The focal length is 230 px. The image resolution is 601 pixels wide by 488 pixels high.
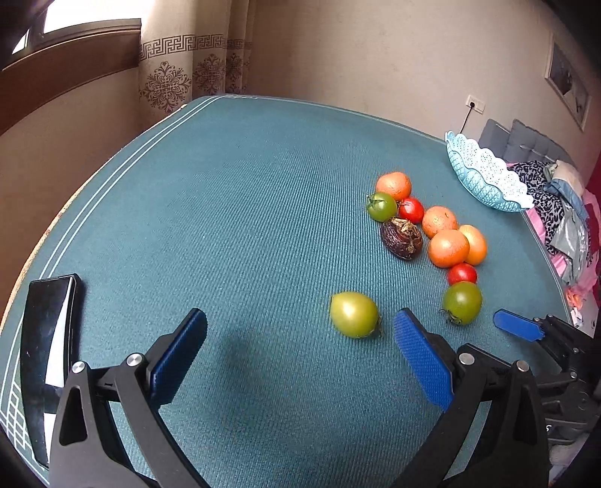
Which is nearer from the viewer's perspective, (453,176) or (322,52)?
(453,176)

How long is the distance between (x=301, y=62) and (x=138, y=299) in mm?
1474

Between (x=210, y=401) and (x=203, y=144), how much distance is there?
285mm

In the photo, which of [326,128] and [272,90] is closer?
[326,128]

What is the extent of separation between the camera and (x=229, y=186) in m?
0.215

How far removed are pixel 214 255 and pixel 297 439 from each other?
5.31 inches

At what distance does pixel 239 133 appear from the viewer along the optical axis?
0.974ft

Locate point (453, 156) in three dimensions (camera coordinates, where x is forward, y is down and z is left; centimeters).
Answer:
(29.4, -14.6, -25.4)

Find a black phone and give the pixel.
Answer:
(48, 338)

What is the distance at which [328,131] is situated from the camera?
35.3cm

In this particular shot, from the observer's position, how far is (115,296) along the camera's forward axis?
4.88 inches

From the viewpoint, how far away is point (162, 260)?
0.150m

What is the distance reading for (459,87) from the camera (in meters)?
1.001

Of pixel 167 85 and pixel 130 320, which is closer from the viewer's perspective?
pixel 130 320

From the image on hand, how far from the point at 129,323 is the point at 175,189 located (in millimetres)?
138

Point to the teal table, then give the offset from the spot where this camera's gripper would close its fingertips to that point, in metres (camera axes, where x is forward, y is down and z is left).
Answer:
[233, 210], offset (0.064, -0.066, 0.056)

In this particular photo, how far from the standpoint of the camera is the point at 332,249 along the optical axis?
0.605 ft

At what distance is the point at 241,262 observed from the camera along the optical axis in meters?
0.162

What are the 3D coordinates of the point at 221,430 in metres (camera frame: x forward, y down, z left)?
(0.089, 0.100, 0.041)
